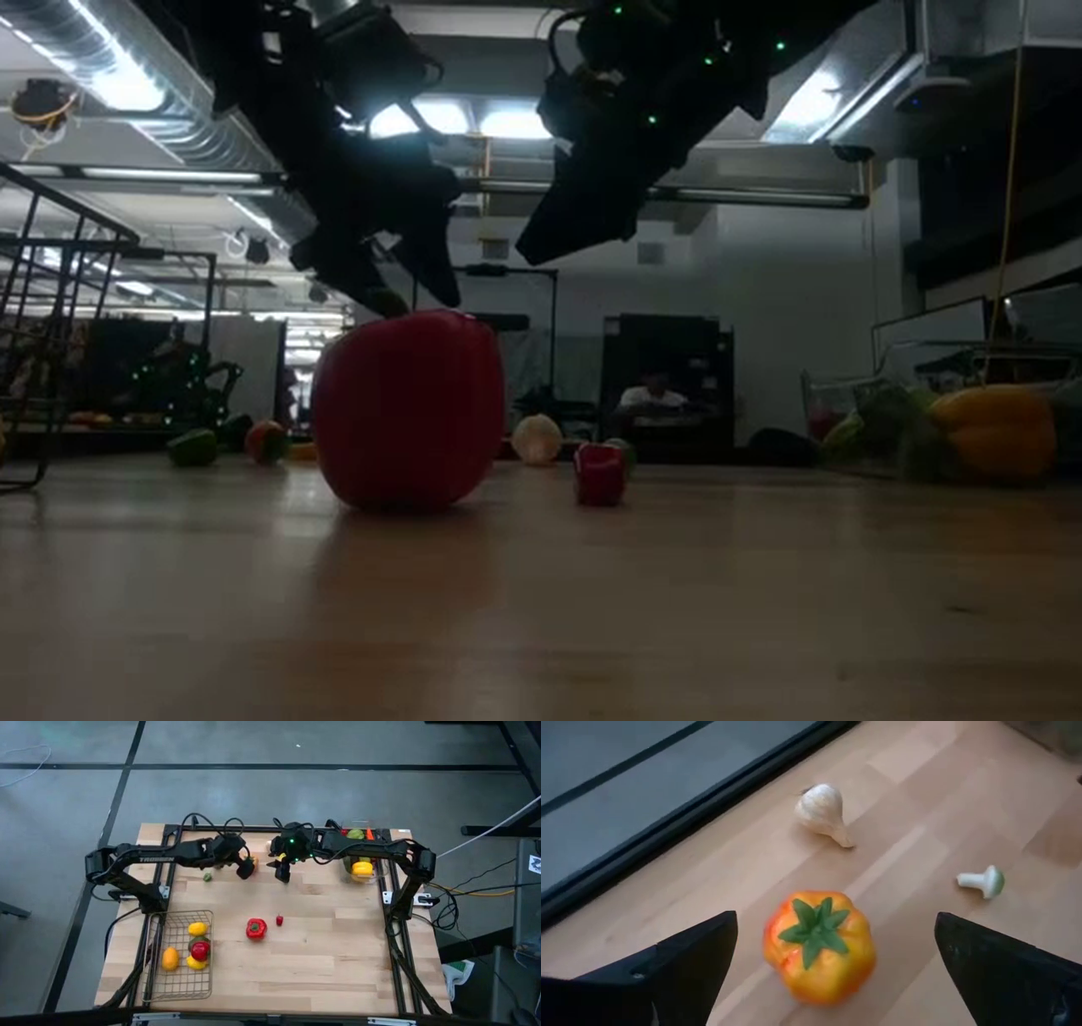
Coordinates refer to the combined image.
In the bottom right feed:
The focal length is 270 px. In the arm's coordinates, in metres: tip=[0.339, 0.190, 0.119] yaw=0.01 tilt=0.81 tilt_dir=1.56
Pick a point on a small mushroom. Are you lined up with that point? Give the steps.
Small mushroom: pixel (982, 879)
Where the gripper would land if it went straight down: (829, 954)
Offset right in the image ≈ 0.141 m
Offset up in the image ≈ 0.072 m
Image right, in the arm's axes = (cos(yaw), sin(yaw)) = (cos(0.01), sin(0.01)) = (1.000, 0.010)
Image up, in the arm's axes = (-sin(yaw), cos(yaw)) = (-0.010, 1.000)
Move = offset right · image right + offset up · image up = 0.141 · (1.000, 0.010) + 0.072 · (-0.010, 1.000) = (0.140, 0.073) m
Target = tip + move = (0.339, 0.190) + (0.140, 0.073) = (0.479, 0.263) m
Distance to move = √(0.140² + 0.073²) = 0.158 m
Lined up (within 0.02 m)? 0.158 ≥ 0.02, so no
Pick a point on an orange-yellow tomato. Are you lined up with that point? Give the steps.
Orange-yellow tomato: pixel (819, 945)
Where the gripper would land if it went straight down: (829, 954)
Offset right in the image ≈ -0.006 m
Offset up in the image ≈ 0.006 m
Image right, in the arm's axes = (cos(yaw), sin(yaw)) = (cos(0.01), sin(0.01)) = (1.000, 0.010)
Image up, in the arm's axes = (-sin(yaw), cos(yaw)) = (-0.010, 1.000)
Move = offset right · image right + offset up · image up = -0.006 · (1.000, 0.010) + 0.006 · (-0.010, 1.000) = (-0.006, 0.006) m
Target = tip + move = (0.339, 0.190) + (-0.006, 0.006) = (0.333, 0.196) m
Distance to move = √((-0.006)² + 0.006²) = 0.008 m
Lined up (within 0.02 m)? 0.008 < 0.02, so yes
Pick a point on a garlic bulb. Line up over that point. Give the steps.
Garlic bulb: pixel (824, 808)
Where the gripper would land if it went straight down: (829, 954)
Offset right in the image ≈ 0.001 m
Offset up in the image ≈ 0.128 m
Image right, in the arm's axes = (cos(yaw), sin(yaw)) = (cos(0.01), sin(0.01)) = (1.000, 0.010)
Image up, in the arm's axes = (-sin(yaw), cos(yaw)) = (-0.010, 1.000)
Move = offset right · image right + offset up · image up = 0.001 · (1.000, 0.010) + 0.128 · (-0.010, 1.000) = (0.000, 0.128) m
Target = tip + move = (0.339, 0.190) + (0.000, 0.128) = (0.339, 0.318) m
Distance to move = √(0.000² + 0.128²) = 0.128 m
Lined up before moving (within 0.02 m)? 0.128 ≥ 0.02, so no
